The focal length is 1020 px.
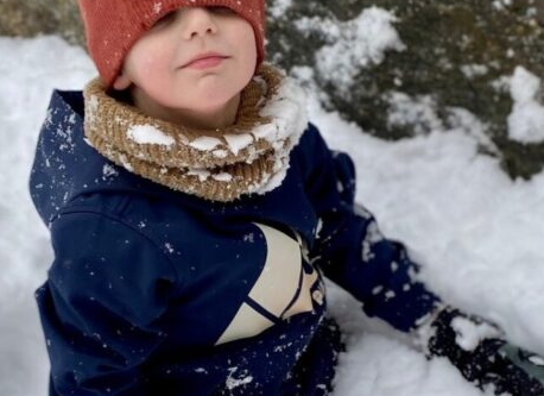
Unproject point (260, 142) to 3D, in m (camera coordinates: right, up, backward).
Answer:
(-0.01, 0.06, -1.14)

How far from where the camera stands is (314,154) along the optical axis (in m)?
1.41

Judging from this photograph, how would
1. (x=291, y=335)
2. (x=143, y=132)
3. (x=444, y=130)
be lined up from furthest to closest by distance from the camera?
(x=444, y=130) > (x=291, y=335) > (x=143, y=132)

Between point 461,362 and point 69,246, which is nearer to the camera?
point 69,246

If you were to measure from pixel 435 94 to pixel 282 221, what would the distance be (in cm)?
41

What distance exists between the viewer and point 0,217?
1.66 m

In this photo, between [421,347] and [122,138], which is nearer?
[122,138]

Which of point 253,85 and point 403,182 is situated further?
point 403,182

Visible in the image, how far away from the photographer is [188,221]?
114cm

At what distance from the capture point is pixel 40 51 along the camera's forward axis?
1854mm

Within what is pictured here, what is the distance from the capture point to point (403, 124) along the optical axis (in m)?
1.59

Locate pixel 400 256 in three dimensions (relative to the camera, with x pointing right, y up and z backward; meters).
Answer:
(0.19, -0.08, -1.47)

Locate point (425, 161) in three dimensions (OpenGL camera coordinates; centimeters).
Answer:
(24, 6, -158)

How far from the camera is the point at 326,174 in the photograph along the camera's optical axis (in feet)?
4.65

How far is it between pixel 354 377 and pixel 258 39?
0.52 m

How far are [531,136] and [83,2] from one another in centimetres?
69

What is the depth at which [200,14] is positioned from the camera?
1.10 m

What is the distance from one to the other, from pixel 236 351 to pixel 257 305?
6cm

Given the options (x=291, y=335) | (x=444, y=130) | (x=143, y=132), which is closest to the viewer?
(x=143, y=132)

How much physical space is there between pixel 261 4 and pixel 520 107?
471mm

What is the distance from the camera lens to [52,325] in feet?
3.84

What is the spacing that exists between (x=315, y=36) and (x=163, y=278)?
1.93ft

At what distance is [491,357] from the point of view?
4.44 ft
